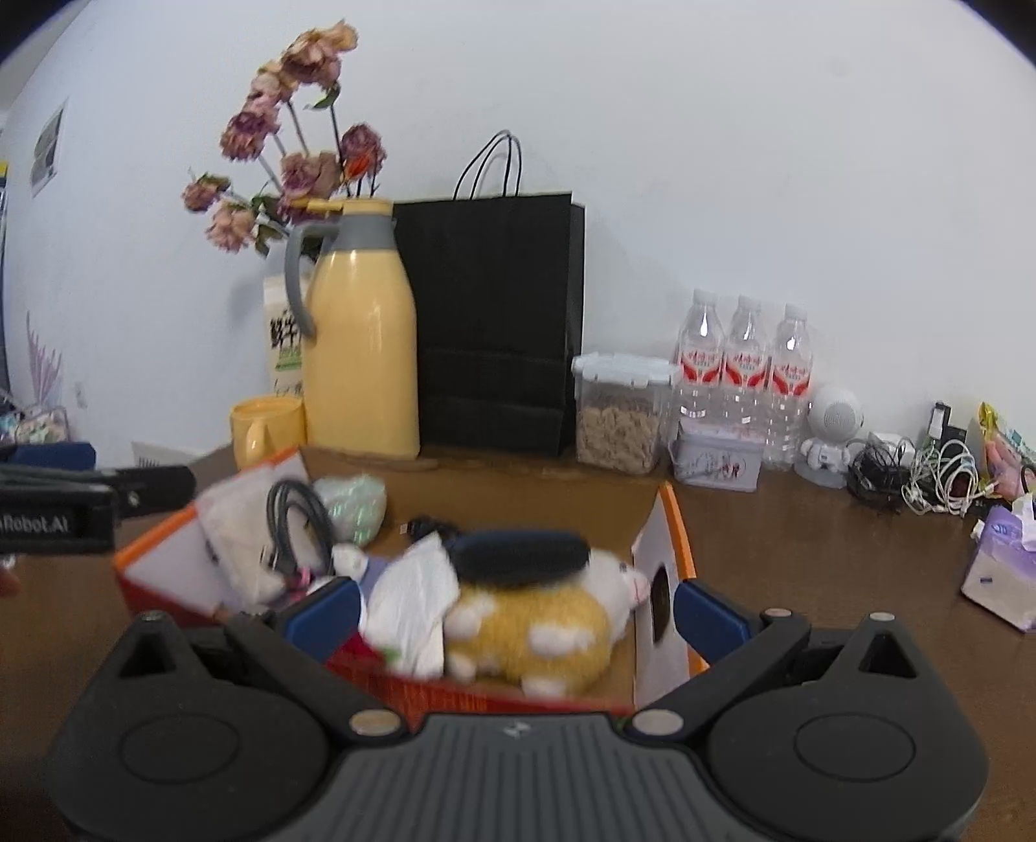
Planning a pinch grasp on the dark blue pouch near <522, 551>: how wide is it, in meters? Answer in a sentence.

A grasp on the dark blue pouch near <522, 551> requires a jaw opening of about 0.032m.

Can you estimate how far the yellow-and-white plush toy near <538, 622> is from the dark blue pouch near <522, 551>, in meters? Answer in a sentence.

A string stretched from the dark blue pouch near <522, 551> to the yellow-and-white plush toy near <538, 622> would measure 0.038m.

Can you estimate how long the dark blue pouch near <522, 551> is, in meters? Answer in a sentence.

End to end, the dark blue pouch near <522, 551> spans about 0.075m.

